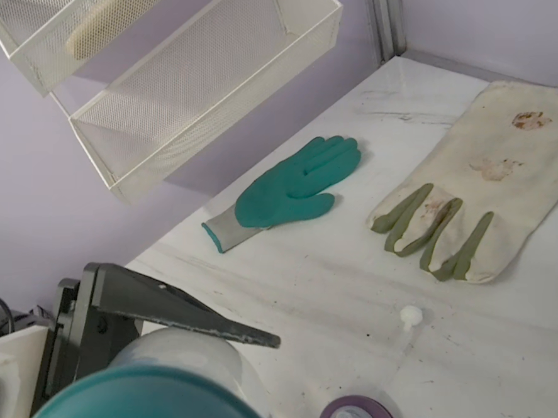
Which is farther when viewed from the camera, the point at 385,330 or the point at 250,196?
the point at 250,196

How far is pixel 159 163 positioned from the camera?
504mm

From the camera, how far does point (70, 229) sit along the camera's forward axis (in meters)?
0.615

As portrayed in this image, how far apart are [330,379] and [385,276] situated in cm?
12.5

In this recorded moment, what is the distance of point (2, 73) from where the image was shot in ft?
1.579

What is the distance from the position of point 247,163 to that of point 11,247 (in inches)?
16.20

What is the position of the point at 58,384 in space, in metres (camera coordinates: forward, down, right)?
(0.166, 0.074, -0.097)

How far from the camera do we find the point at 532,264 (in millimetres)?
482

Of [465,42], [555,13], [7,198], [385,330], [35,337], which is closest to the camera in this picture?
[35,337]

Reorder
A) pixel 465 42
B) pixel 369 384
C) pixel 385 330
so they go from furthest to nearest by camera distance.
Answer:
pixel 465 42 > pixel 385 330 > pixel 369 384

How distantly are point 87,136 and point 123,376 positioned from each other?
54.6 centimetres

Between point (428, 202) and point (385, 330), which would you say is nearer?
point (385, 330)

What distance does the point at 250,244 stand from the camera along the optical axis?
60.7 centimetres

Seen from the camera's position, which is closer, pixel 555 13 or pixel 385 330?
pixel 385 330

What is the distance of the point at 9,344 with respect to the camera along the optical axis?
0.461 feet

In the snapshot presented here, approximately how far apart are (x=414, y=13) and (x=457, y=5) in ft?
0.260

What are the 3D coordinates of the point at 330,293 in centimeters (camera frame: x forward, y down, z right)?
(51.9, 9.2, 5.4)

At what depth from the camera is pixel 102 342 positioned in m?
0.176

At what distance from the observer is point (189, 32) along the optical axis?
583 mm

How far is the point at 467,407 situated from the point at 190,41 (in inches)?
19.40

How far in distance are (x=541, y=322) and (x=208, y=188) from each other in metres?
0.457

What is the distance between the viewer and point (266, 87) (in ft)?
1.804

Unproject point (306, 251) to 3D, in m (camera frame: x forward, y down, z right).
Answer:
(0.569, 0.051, 0.029)
